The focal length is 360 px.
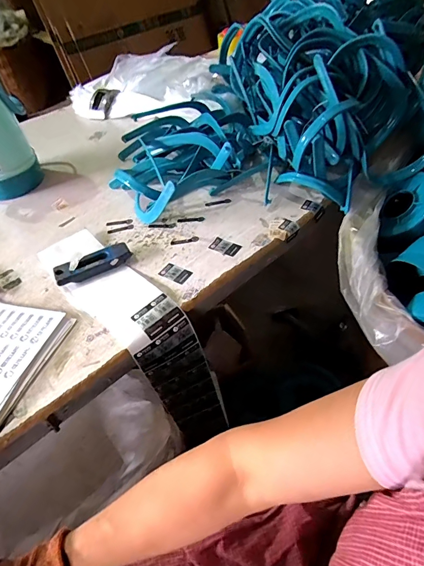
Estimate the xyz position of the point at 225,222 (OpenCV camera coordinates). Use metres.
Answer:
(0.028, -0.119, 0.722)

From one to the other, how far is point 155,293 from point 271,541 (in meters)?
0.366

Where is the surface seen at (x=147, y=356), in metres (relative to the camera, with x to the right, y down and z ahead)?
(-0.099, 0.112, 0.555)

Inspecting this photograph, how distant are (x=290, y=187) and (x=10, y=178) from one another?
645 millimetres

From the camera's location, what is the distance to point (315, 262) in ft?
4.184

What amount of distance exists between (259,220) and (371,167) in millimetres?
268

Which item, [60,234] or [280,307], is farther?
[280,307]

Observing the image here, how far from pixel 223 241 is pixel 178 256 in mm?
90

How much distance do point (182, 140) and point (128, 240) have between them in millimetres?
249

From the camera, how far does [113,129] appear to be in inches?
43.99

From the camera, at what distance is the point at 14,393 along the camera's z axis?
19.35 inches

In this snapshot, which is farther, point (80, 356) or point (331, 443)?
point (80, 356)

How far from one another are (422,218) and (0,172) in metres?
0.897

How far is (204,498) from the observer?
12.01 inches

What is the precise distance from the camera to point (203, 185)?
2.617 ft

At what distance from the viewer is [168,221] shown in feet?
2.466

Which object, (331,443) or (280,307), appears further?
(280,307)

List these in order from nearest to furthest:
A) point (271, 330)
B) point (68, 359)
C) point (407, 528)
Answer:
point (407, 528) < point (68, 359) < point (271, 330)

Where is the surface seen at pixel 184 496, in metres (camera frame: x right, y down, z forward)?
(-0.023, 0.178, 0.305)

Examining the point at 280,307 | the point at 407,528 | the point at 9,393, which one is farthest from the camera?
the point at 280,307

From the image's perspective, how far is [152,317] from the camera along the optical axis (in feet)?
1.835

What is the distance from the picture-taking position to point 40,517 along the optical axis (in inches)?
23.23

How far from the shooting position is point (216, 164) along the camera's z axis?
0.738 meters
